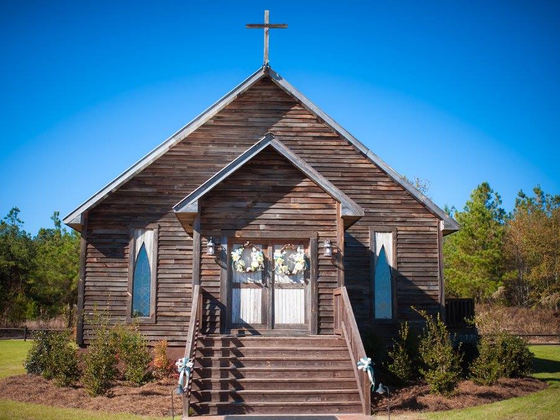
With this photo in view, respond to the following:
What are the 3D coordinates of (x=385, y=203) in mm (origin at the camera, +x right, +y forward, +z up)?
(3160, 16464, 204)

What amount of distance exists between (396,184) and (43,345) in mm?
10708

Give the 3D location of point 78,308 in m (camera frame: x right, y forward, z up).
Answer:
(-5.61, 15.15, -2.73)

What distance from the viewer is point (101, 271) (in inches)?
609

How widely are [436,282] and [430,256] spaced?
76 cm

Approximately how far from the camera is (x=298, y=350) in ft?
37.4

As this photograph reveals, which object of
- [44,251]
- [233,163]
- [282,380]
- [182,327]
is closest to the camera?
[282,380]

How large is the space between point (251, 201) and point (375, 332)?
5.24 meters

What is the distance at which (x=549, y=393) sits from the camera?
12599 millimetres

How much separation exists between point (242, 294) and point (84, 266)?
527 cm

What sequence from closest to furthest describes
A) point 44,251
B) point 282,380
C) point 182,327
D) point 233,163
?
point 282,380, point 233,163, point 182,327, point 44,251

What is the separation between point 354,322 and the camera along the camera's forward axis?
36.0 feet

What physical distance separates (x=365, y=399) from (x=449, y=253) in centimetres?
3787

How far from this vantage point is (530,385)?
13.2m

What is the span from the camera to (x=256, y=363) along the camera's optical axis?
1106 cm

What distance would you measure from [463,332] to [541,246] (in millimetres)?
24034

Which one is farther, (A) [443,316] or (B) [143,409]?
(A) [443,316]

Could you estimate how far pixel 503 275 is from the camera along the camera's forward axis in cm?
3778

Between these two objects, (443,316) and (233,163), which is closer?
(233,163)

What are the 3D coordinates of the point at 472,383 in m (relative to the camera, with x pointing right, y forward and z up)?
(4.59, 13.20, -4.15)

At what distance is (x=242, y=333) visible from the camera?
12726 mm

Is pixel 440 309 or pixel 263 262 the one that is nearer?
pixel 263 262

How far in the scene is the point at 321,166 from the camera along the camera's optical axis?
1634 cm
